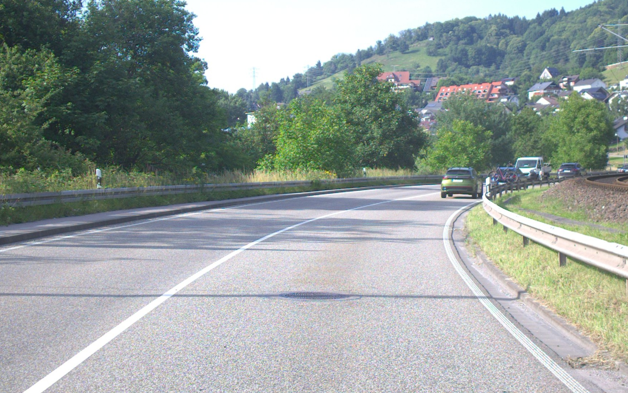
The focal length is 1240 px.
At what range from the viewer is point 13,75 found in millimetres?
37509

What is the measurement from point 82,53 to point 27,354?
3453 cm

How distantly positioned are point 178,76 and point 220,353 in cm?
3977

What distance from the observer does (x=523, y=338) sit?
38.7ft

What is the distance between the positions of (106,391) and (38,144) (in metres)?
29.6

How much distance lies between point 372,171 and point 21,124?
43.2 metres

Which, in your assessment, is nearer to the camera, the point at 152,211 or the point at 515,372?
the point at 515,372

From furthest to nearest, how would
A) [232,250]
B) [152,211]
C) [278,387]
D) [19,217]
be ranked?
[152,211] > [19,217] > [232,250] > [278,387]

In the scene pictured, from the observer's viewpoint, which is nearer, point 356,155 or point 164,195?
point 164,195

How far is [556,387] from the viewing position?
30.0ft

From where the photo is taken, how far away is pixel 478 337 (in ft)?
38.6

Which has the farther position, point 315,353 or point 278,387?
point 315,353

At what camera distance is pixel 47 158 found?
37134 millimetres

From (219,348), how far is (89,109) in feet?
106

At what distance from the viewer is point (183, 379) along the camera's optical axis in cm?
925

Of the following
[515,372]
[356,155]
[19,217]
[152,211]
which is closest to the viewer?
[515,372]

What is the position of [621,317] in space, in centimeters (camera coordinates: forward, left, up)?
(1178, -291, -114)

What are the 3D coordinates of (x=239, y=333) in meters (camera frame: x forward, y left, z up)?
(11.55, 0.69, -1.27)

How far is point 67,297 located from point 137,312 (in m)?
1.49

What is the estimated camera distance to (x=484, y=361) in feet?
33.7

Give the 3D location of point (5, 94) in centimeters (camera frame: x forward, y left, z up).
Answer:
(3777, 936, 306)

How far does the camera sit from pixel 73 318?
41.1 feet

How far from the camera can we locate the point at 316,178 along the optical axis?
6601cm
